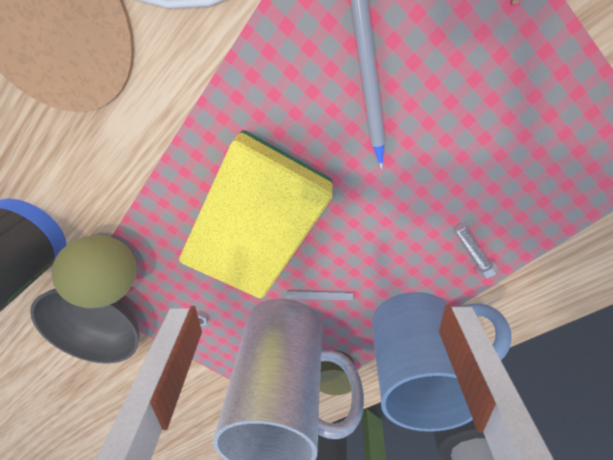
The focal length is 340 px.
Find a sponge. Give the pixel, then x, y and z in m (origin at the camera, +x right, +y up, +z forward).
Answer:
[255,215], at (-0.035, 0.010, 0.236)

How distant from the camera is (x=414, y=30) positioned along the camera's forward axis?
0.194 m

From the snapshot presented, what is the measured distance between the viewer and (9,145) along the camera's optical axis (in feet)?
0.822

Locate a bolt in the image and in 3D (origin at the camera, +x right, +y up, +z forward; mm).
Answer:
(476, 252), at (128, -17, 259)

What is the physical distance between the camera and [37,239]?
0.875 feet

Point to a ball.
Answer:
(94,271)

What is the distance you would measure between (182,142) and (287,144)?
7.4 cm

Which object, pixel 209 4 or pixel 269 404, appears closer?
pixel 209 4

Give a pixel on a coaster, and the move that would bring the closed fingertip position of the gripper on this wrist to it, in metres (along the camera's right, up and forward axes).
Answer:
(67, 50), offset (-0.150, 0.140, 0.089)

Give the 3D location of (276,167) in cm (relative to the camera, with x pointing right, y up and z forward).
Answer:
(-1.9, 3.9, 21.6)

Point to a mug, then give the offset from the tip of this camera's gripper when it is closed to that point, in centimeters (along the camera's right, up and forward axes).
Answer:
(281, 387), offset (-2.2, -7.9, 12.0)

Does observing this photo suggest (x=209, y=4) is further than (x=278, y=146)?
No

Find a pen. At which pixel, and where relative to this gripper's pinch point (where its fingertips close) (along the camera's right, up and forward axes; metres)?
(369, 75), offset (0.032, 0.121, 0.080)

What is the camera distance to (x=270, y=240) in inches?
9.71

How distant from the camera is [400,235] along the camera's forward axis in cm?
26.7

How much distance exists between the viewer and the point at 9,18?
0.202m

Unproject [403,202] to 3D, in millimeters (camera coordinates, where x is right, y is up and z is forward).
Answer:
(71, 20, 252)

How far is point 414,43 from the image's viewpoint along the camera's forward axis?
0.198m

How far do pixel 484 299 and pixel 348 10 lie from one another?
0.812ft

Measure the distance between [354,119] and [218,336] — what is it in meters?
0.248

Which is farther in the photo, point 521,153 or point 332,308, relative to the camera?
point 332,308

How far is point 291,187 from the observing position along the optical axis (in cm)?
22.3

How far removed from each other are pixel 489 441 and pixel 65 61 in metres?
0.281
